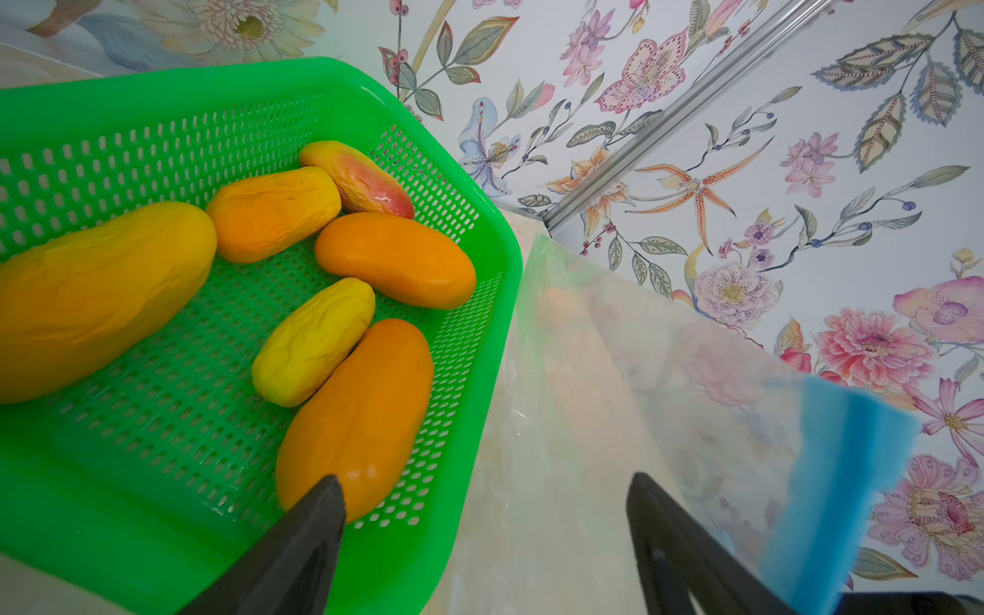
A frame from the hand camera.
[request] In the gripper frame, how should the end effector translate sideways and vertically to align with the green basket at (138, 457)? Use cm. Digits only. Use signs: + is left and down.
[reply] 17.7, 5.8
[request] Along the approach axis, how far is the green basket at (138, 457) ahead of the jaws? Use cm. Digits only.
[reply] 6.0
